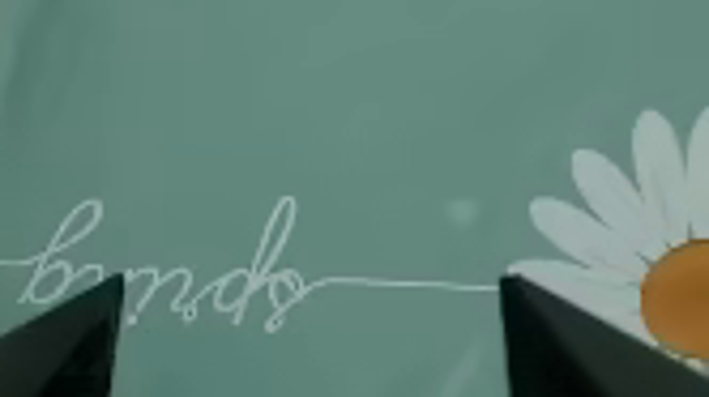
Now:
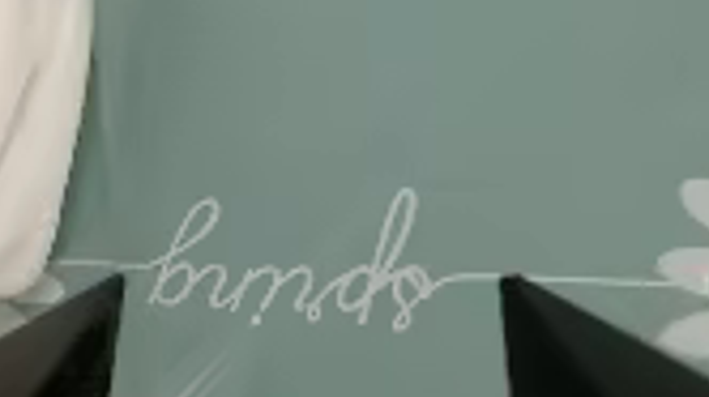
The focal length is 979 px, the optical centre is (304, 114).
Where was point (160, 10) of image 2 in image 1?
[62, 14]
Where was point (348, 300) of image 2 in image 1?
[224, 301]
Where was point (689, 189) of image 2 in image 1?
[537, 208]
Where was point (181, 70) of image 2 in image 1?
[78, 73]
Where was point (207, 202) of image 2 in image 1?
[90, 203]
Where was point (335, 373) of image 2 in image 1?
[204, 372]
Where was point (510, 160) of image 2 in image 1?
[385, 175]
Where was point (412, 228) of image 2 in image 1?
[290, 234]
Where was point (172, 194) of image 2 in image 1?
[56, 193]
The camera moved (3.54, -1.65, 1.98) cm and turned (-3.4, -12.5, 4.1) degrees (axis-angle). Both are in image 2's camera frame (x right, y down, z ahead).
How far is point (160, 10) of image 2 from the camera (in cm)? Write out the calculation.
Same point in image 1: (62, 14)
Lens distortion: small
Corrected for the turn = (62, 14) rotated by (3.4, 12.5, -4.1) degrees = (271, -32)
Shift in x = 271 − 160 = 111 px
Pixels from centre = 271 − 304 = -33 px
Depth = (focal length × move right − pixels from centre × move ahead) / shift = (979 × 3.54 − (-33) × 1.98) / 111 = (3465.66 − (-65.34)) / 111 = 3531 / 111 = 31.8 cm
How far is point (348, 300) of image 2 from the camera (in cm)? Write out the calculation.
Same point in image 1: (224, 301)
Lens distortion: small
Corrected for the turn = (224, 301) rotated by (3.4, 12.5, -4.1) degrees = (450, 240)
Shift in x = 450 − 348 = 102 px
Pixels from centre = 450 − 304 = 146 px
Depth = (focal length × move right − pixels from centre × move ahead) / shift = (979 × 3.54 − 146 × 1.98) / 102 = (3465.66 − 289.08) / 102 = 3176.58 / 102 = 31.1 cm
